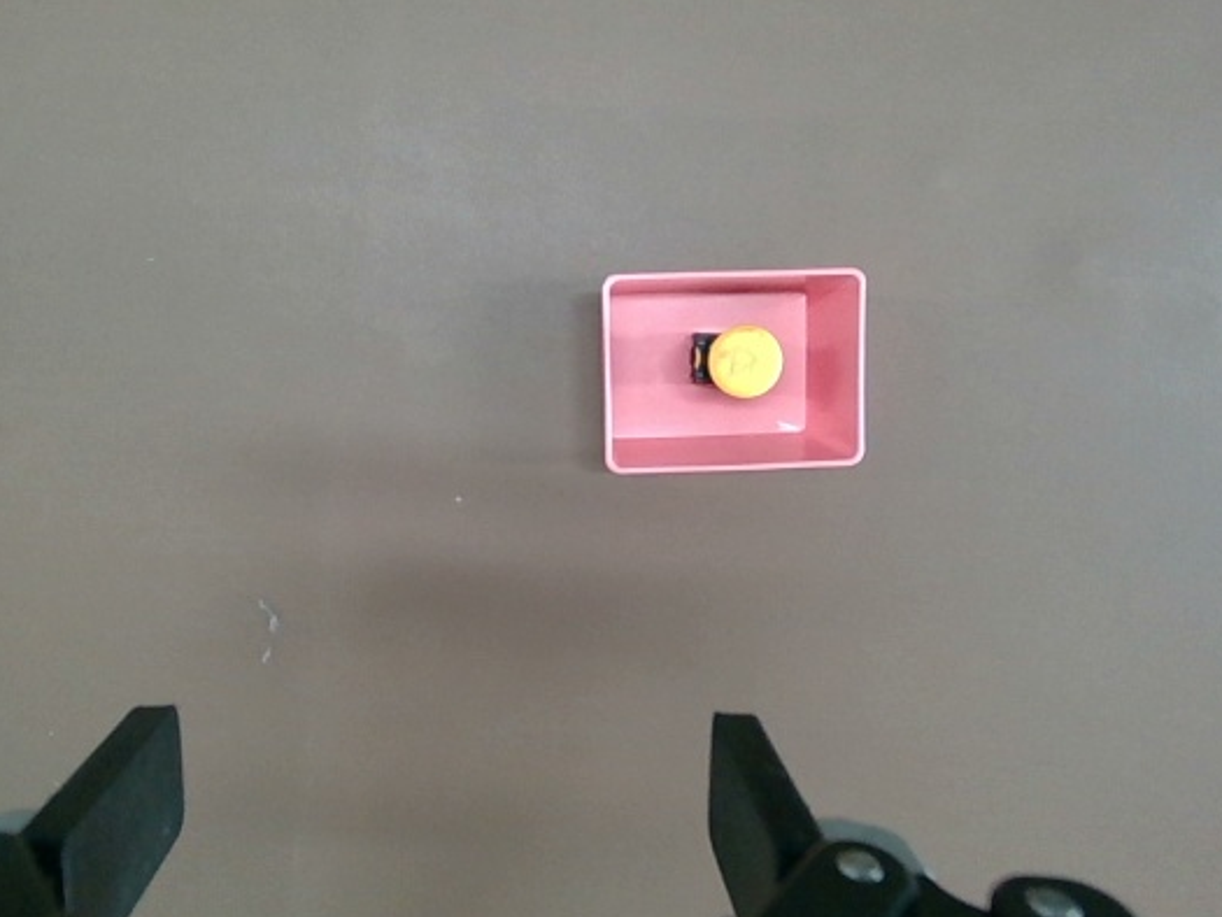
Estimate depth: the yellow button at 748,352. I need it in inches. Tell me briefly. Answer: The yellow button at 748,352 appears at a camera distance of 19.0 in.
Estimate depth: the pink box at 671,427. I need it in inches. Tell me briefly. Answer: The pink box at 671,427 appears at a camera distance of 22.4 in.
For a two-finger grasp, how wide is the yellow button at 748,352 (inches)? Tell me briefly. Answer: The yellow button at 748,352 is roughly 1.6 in across.
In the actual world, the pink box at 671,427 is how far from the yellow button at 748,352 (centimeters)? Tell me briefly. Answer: From the pink box at 671,427 to the yellow button at 748,352 it is 9.8 cm.
